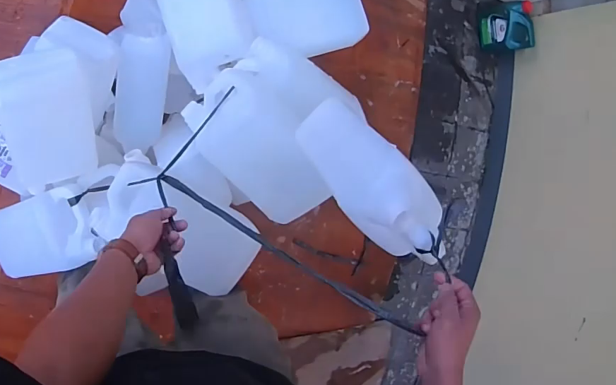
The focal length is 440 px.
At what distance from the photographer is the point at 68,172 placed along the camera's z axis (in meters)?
0.793

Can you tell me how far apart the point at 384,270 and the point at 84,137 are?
4.284 ft

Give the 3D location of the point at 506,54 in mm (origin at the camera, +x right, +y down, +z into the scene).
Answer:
(941, -556, 1756)

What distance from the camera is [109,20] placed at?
44.13 inches

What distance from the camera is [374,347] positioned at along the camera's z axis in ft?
5.994

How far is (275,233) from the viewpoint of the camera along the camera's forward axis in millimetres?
1518

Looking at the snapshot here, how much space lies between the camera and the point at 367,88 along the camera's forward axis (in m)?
1.519

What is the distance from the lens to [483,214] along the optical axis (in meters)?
1.839

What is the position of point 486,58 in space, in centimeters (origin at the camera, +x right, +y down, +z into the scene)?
(84.1, -54.4, 177.6)

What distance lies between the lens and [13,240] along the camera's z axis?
818 millimetres

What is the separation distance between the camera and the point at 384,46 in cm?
151.6

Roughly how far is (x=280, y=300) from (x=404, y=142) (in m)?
0.736

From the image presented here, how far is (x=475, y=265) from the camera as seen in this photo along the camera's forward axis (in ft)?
6.010

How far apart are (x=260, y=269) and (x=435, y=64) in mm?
1028

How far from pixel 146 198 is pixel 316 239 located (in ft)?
2.919

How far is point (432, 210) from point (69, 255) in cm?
69.6

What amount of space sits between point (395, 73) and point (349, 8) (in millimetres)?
637

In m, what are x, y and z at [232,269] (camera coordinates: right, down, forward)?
(-0.150, 0.160, 0.877)
